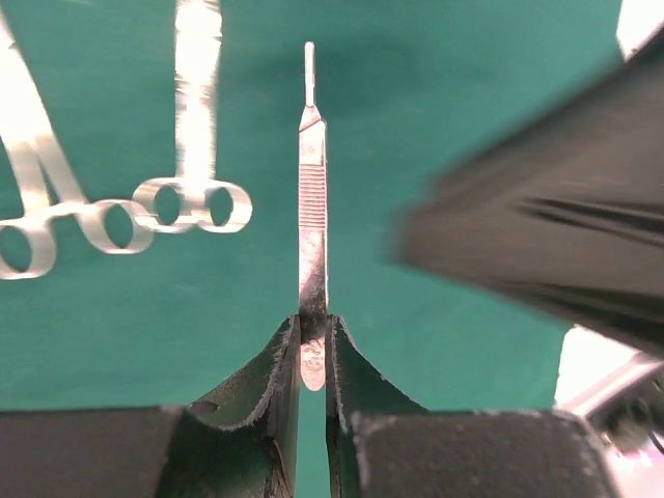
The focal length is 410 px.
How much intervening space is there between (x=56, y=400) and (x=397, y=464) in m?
0.25

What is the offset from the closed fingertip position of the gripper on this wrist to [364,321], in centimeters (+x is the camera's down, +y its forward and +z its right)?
(2.4, 13.9, 2.7)

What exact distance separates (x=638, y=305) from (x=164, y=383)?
0.23 metres

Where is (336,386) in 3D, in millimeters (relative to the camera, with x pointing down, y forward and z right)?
(28, 83, 0)

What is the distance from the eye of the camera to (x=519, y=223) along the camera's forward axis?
0.09 m

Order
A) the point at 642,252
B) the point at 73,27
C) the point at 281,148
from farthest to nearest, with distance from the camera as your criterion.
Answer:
the point at 281,148 → the point at 73,27 → the point at 642,252

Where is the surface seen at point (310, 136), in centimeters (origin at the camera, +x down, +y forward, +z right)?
(-3.4, 12.0, -0.8)

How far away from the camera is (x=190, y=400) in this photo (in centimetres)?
24.7

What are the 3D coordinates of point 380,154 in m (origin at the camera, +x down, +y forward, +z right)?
(-0.061, 0.253, 0.026)

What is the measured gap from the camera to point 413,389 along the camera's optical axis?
33.0cm

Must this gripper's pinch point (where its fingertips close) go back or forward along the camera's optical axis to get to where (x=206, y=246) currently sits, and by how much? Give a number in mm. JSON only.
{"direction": "forward", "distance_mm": 75}

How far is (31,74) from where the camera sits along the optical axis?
6.68 inches

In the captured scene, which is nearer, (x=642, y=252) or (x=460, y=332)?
(x=642, y=252)

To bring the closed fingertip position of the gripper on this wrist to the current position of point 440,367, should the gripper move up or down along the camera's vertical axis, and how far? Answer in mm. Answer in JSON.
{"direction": "down", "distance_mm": 72}

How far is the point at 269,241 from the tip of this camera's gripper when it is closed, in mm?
101

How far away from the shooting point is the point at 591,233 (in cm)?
8.5

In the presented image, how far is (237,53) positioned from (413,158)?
0.12m

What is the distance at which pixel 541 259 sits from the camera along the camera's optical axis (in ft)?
0.30

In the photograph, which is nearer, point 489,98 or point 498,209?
point 498,209

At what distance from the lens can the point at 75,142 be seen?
0.18 metres

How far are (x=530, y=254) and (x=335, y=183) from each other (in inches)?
6.57

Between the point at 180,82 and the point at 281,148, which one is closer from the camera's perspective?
the point at 180,82

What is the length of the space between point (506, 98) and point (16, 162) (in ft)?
0.95

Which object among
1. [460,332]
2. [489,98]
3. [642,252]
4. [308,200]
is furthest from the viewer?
[460,332]

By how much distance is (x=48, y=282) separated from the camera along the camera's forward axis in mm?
195

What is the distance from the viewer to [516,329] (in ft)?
1.20

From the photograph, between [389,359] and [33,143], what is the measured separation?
0.25m
